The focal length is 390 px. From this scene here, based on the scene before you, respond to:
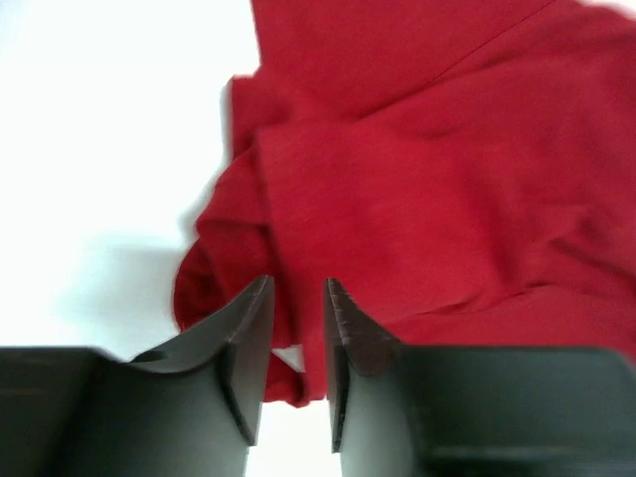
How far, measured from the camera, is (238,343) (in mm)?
87

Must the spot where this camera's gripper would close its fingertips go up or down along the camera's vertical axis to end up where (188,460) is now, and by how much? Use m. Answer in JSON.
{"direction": "down", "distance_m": 0.019}

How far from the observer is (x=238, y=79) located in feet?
0.614

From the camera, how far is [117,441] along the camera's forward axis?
4.2cm

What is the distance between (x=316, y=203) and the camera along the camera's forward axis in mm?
186

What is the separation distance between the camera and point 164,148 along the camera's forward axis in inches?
7.47

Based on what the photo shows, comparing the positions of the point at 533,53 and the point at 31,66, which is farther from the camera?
the point at 533,53

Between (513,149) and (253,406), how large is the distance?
242 millimetres

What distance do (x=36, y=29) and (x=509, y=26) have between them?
0.248 metres

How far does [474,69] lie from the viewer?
0.233 meters

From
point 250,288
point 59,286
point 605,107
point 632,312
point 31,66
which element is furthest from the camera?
point 632,312

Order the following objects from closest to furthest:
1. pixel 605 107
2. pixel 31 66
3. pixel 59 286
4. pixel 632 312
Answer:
pixel 31 66 → pixel 59 286 → pixel 605 107 → pixel 632 312

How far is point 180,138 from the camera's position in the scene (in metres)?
0.191

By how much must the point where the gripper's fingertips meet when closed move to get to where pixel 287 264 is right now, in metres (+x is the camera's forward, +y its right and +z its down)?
(0.034, -0.005, -0.006)

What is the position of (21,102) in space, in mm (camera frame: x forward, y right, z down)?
(164, -123, -59)

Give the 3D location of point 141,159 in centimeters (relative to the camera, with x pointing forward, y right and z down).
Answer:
(18.8, -8.2, -4.0)

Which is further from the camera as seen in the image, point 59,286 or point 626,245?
point 626,245

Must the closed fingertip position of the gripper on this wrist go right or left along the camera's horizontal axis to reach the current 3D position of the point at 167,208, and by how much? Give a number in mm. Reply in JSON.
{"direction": "left", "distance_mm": 68}

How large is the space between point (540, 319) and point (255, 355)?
27.4 centimetres

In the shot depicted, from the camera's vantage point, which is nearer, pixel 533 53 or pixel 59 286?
pixel 59 286

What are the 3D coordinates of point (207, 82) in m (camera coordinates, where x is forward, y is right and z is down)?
(0.188, -0.050, -0.077)

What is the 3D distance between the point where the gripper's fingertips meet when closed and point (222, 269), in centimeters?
6.0

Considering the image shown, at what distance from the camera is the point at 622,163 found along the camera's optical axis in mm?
301

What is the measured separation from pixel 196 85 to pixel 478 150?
17.5 cm

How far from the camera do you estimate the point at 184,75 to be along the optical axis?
0.601 ft

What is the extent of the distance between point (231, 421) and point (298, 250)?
10.9 cm

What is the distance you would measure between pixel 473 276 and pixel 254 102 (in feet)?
0.551
